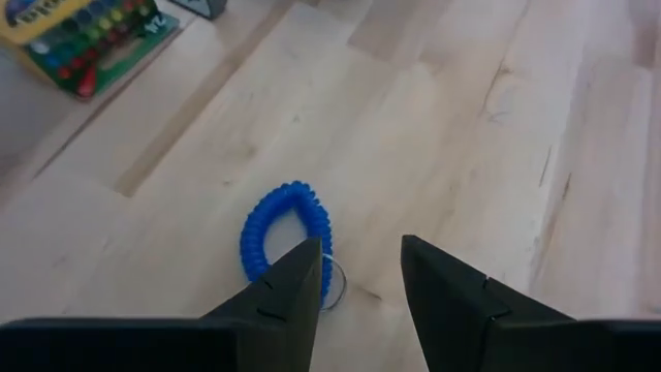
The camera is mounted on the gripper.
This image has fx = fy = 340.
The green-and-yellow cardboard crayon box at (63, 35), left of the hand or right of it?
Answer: Left.
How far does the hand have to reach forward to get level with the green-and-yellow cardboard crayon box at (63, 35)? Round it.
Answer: 3 in.
